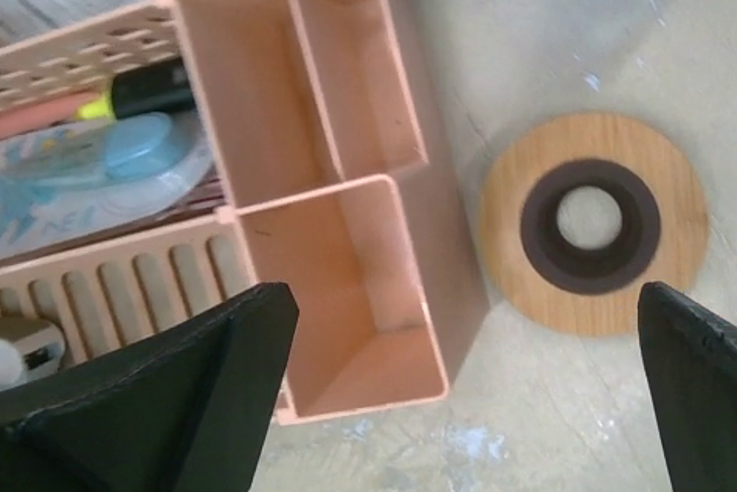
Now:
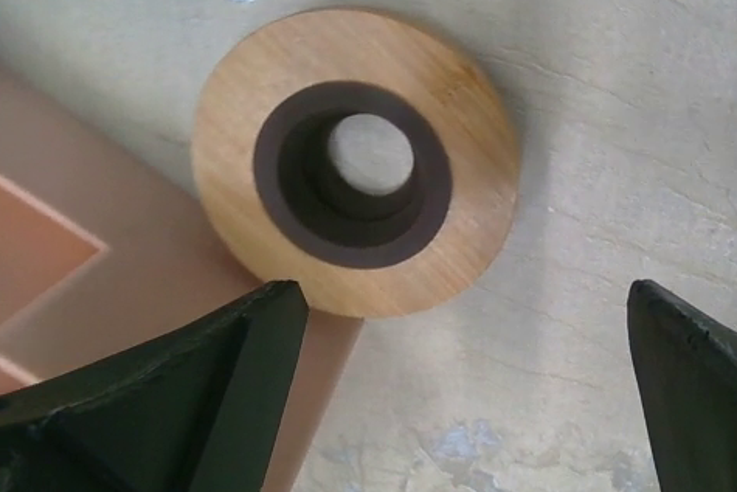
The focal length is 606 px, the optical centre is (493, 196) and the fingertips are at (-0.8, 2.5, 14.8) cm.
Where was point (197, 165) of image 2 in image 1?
[506, 155]
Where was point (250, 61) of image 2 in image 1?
[591, 126]
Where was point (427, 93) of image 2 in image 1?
[673, 212]
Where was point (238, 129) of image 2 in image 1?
[548, 154]
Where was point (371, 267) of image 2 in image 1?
[551, 282]
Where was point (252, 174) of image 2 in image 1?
[533, 183]
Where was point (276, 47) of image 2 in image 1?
[612, 130]
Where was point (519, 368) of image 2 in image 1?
[560, 415]
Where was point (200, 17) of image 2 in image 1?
[556, 74]
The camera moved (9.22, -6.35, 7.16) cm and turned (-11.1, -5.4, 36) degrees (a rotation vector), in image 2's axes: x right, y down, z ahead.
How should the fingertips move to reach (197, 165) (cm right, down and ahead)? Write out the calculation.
Match in image 1: (506, 155)
Lens distortion: small
With the camera's turn undone = (506, 155) rotated by (11.1, 5.4, -36) degrees = (497, 24)
Disparity in x = 497 - 197 = 300 px
Pixels from centre = 497 - 493 = 4 px
Depth = (focal length × move right - pixels from centre × move ahead) / disparity = (606 × 9.22 - 4 × 7.16) / 300 = (5587.32 - 28.64) / 300 = 5558.68 / 300 = 18.5 cm
Right of the camera = (x - centre x) × depth / focal length = (197 - 493) × 18.5 / 606 = -9.0 cm
Down from the camera = (y - centre y) × depth / focal length = (165 - 196) × 18.5 / 606 = -0.9 cm
Offset = (right, down, depth) - fingertips = (-9.0, -0.9, 18.5) - (-0.8, 2.5, 14.8) = (-8.2, -3.4, 3.7) cm
Between the fingers? no
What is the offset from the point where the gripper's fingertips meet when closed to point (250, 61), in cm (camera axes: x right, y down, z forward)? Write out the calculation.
Match in image 1: (591, 126)
Lens distortion: small
With the camera's turn undone = (591, 126) rotated by (11.1, 5.4, -36) degrees = (552, -58)
Disparity in x = 552 - 250 = 302 px
Pixels from centre = 552 - 493 = 59 px
Depth = (focal length × move right - pixels from centre × move ahead) / disparity = (606 × 9.22 - 59 × 7.16) / 302 = (5587.32 - 422.44) / 302 = 5164.88 / 302 = 17.1 cm
Right of the camera = (x - centre x) × depth / focal length = (250 - 493) × 17.1 / 606 = -6.9 cm
Down from the camera = (y - centre y) × depth / focal length = (61 - 196) × 17.1 / 606 = -3.8 cm
Offset = (right, down, depth) - fingertips = (-6.9, -3.8, 17.1) - (-0.8, 2.5, 14.8) = (-6.1, -6.3, 2.3) cm
Between the fingers? no
